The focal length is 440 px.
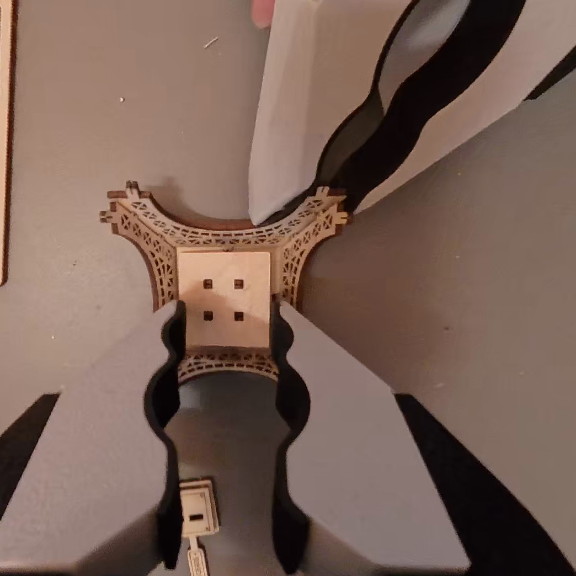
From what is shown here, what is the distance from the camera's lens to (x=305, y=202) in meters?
0.144

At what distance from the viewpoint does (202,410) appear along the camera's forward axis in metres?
0.167

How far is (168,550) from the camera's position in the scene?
0.067 metres

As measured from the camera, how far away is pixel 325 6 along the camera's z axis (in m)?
0.095

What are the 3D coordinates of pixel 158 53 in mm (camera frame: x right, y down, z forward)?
(-43, -72, 150)

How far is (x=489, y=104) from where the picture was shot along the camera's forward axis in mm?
127

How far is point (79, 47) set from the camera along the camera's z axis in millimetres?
145

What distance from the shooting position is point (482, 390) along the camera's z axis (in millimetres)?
185

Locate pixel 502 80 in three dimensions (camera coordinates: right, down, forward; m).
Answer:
(0.049, -0.047, 0.123)

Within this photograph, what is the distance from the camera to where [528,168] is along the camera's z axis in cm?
17.5

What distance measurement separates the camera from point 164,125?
0.500 ft
